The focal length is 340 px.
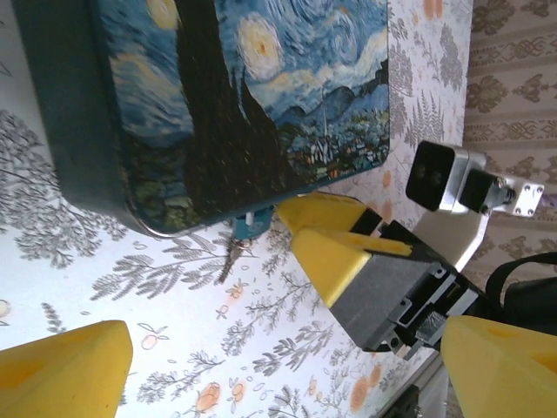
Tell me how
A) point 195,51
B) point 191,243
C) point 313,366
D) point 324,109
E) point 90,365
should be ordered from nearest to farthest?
point 90,365 < point 195,51 < point 324,109 < point 191,243 < point 313,366

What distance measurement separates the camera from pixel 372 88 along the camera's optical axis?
19.5cm

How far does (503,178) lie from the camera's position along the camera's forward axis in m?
0.188

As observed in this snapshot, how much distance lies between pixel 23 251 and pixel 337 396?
32.0 cm

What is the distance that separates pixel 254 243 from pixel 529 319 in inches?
6.95

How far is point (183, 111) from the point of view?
4.18 inches

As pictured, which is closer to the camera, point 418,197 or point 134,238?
point 134,238

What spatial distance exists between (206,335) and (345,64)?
17.9 centimetres

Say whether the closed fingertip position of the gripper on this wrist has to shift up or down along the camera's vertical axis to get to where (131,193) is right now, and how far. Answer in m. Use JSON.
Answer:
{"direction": "up", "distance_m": 0.039}

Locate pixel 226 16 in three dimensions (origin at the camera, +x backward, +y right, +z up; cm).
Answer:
(-11.5, -1.9, 6.6)

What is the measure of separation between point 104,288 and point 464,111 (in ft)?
2.123

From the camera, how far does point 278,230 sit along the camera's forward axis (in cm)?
25.7

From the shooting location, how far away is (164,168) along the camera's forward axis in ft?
0.339

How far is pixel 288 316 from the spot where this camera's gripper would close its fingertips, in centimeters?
19.0

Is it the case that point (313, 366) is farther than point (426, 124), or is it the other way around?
point (426, 124)

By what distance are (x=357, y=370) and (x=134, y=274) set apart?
0.297 meters

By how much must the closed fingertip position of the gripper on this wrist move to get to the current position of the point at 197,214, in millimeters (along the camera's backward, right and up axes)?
(-20, -30, 33)

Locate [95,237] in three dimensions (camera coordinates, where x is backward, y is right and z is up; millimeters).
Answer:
(-160, -89, -13)

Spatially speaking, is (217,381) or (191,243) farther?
(217,381)

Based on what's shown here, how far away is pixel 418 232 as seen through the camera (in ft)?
0.777

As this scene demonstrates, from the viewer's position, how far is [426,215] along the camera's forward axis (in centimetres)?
23.9

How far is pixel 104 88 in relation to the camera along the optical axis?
0.091 m

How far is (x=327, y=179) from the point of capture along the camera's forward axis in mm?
169

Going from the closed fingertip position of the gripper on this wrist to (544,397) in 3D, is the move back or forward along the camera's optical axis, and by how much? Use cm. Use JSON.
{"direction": "back", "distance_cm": 3.4}

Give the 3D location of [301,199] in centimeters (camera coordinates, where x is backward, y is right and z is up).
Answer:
(-22.9, 1.3, 0.7)

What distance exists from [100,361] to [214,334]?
14.7cm

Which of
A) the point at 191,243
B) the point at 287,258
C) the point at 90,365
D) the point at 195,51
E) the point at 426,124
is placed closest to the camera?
the point at 90,365
